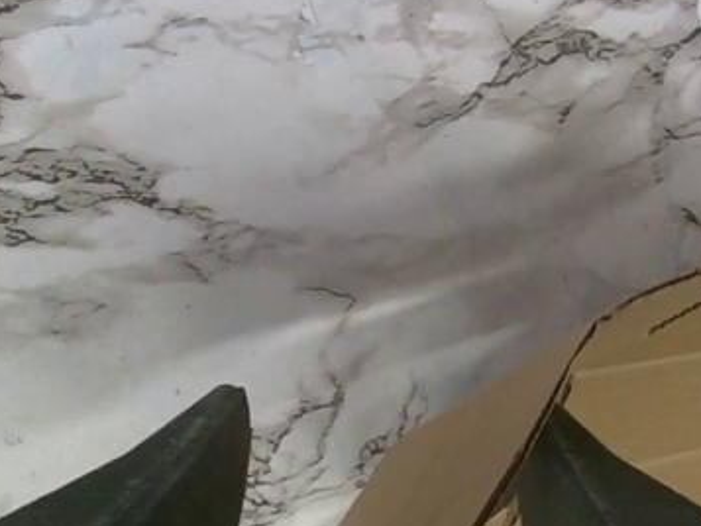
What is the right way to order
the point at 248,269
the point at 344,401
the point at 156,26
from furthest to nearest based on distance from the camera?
the point at 344,401, the point at 248,269, the point at 156,26

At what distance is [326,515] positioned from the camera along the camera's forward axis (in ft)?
0.826

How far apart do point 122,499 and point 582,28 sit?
199 mm

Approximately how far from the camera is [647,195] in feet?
0.874

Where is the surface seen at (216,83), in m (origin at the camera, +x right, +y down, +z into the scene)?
(-0.032, -0.043, 0.210)

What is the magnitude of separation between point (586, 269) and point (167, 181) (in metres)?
0.132

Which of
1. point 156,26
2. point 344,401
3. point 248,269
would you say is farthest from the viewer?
point 344,401

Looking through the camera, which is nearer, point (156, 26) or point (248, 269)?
point (156, 26)

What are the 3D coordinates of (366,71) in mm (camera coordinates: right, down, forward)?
(5, -49, 223)

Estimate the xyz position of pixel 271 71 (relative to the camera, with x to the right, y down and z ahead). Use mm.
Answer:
(-19, -47, 215)

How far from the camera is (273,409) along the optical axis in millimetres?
237

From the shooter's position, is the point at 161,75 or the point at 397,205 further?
the point at 397,205

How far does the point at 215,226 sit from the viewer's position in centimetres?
21.9

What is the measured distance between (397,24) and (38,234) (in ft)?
0.338

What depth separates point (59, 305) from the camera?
0.689 feet

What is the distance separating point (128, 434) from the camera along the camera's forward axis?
0.735ft

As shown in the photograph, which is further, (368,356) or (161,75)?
(368,356)

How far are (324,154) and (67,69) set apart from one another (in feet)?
0.211

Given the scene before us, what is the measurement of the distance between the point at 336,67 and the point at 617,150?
95 millimetres

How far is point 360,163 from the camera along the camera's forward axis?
9.01 inches

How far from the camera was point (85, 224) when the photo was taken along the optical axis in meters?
0.208

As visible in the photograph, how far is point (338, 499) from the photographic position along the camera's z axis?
0.252 m
